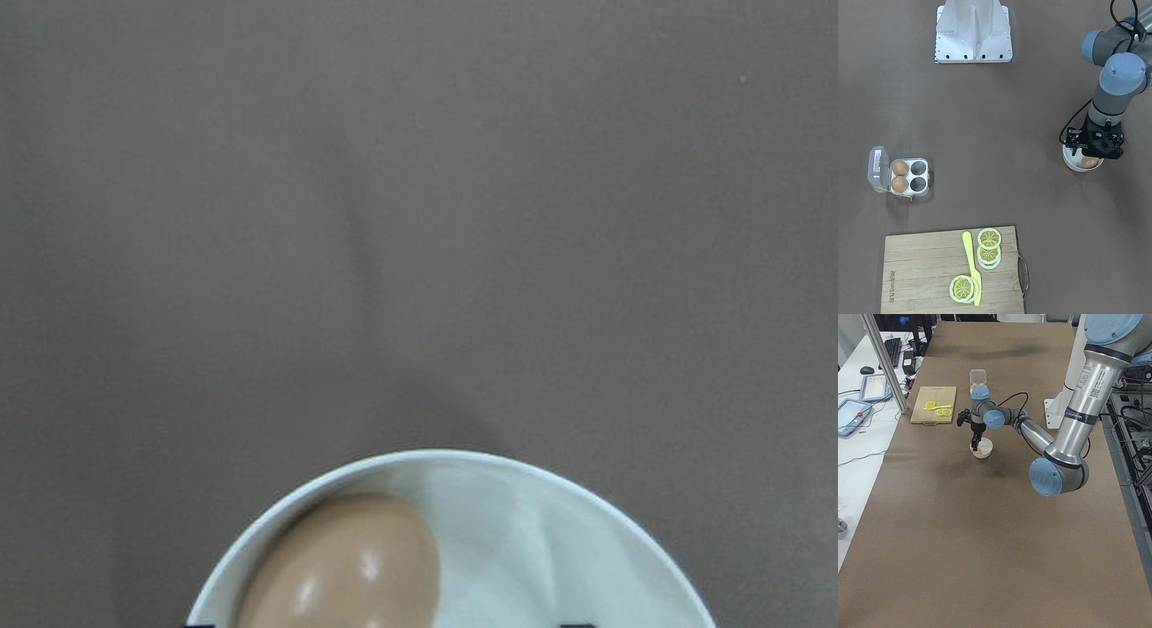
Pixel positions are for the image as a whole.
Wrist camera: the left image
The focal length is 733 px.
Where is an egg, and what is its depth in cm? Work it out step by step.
Pixel: (344, 565)
Opposite edges: (263, 561), (438, 561)
Size in pixels = 438 - 263 = 175 px
Real size ≈ 4.1 cm
Distance = focal length × real size / size in pixels = 733 × 4.1 / 175 = 17.2 cm
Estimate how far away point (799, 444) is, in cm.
19.7
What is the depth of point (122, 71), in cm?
22.2
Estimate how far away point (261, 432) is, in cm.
21.0
